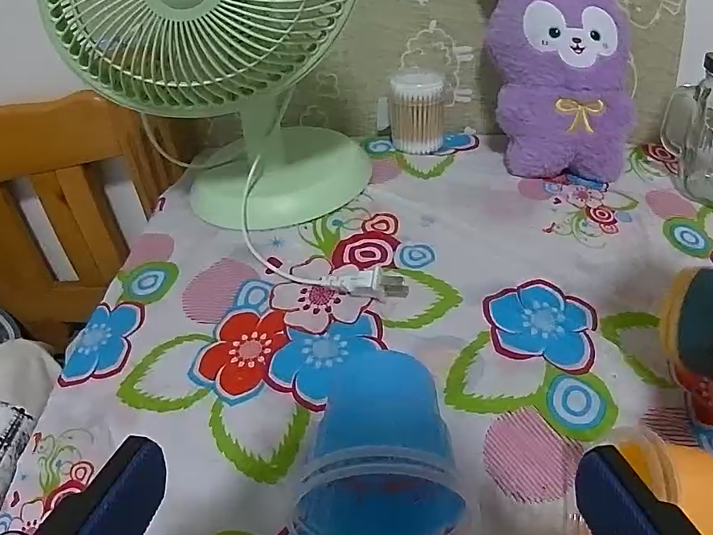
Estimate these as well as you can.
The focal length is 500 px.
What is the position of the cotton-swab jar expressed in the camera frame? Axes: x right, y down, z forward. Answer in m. [0.044, -0.201, 0.441]
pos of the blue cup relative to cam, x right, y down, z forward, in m [0.005, 0.094, 0.221]
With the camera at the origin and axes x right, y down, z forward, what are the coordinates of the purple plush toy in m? [0.166, -0.232, 0.365]
